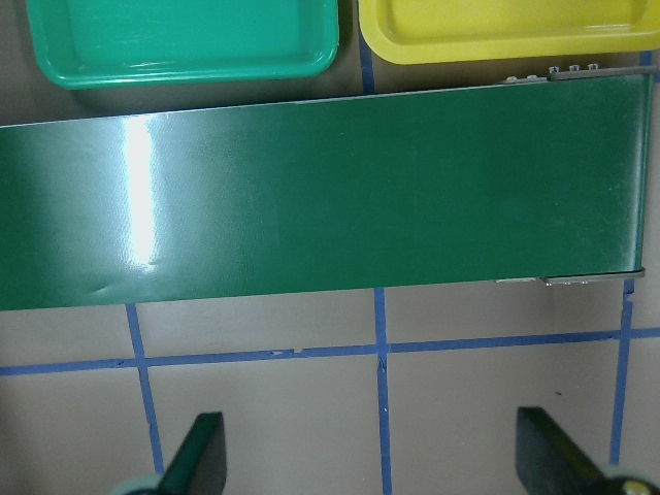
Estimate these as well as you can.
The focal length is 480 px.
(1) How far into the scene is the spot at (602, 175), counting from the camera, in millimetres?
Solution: ~363 millimetres
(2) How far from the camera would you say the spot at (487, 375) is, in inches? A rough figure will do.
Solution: ~19 inches
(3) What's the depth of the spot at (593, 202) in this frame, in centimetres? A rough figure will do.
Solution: ~37 centimetres
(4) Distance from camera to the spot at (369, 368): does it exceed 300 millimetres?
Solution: yes
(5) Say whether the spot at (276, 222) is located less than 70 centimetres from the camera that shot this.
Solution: yes
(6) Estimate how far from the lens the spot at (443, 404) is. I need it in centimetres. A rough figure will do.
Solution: ~49 centimetres
